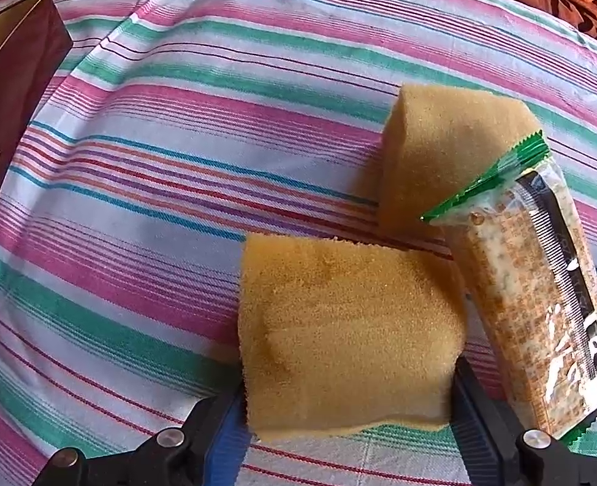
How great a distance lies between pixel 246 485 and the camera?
0.106 metres

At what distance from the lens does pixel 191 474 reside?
6.8 cm

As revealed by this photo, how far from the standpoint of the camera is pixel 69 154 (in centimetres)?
17.5

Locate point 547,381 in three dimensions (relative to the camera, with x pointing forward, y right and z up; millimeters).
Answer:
(96, 79, -44)

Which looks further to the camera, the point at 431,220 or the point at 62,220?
the point at 62,220

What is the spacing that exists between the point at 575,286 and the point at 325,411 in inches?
3.51

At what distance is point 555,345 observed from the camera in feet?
0.316

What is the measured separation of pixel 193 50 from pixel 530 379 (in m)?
0.229

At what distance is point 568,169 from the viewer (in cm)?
16.4

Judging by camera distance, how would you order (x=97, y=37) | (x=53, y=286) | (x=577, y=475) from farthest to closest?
(x=97, y=37)
(x=53, y=286)
(x=577, y=475)

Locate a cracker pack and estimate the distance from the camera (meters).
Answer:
(532,296), 0.097 meters

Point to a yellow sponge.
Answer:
(348, 332)

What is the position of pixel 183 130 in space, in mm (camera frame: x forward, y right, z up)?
(169, -56, 54)

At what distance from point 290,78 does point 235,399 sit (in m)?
0.156

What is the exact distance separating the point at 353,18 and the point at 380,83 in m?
0.067

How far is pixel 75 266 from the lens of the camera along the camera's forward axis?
14.0cm

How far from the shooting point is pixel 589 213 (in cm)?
15.2

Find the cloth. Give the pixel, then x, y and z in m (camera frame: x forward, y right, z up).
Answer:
[176,142], at (0.166, -0.058, 0.047)

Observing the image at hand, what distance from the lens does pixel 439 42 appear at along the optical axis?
203 millimetres

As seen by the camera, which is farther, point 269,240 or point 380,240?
point 380,240
